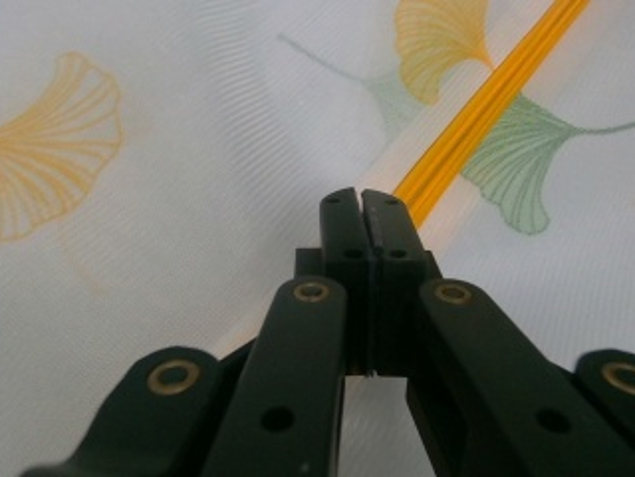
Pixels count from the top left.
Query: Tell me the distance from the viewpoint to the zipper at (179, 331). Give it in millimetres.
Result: I don't see any zipper in this image.
Query: Is it the case that pixel (518, 52) lies farther from the camera than pixel (566, 338)?
Result: Yes
Query: Depth of the cloth at (157, 247) from the viewer? Give it in millimetres.
Result: 110 mm
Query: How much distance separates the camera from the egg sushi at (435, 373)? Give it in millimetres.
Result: The camera can't see the egg sushi from here.
